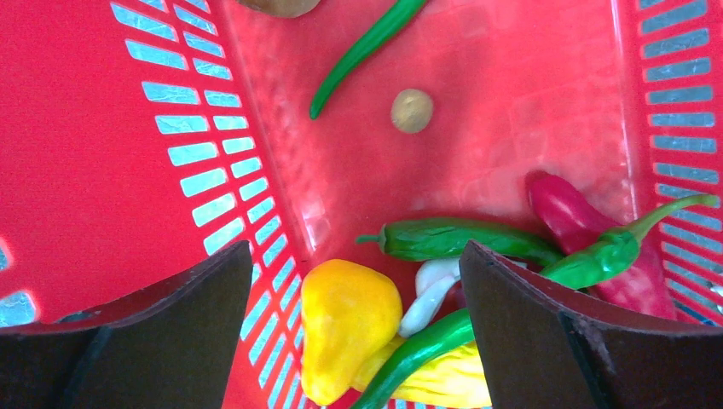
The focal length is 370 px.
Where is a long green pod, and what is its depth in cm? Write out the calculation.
Position in the image: (420, 239)
Edge pixels: (359, 236), (551, 244)
Span in pixels = √((551 - 359)² + (244 - 236)²) = 192 px
Physical span ≈ 13.3 cm
Distance = focal length · physical span / span in pixels = 370 · 13.3 / 192 = 25.6 cm
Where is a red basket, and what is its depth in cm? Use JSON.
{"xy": [169, 159], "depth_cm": 16.3}
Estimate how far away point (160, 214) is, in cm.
15.0
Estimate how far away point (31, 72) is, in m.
0.114
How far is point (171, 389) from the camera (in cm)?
8.5
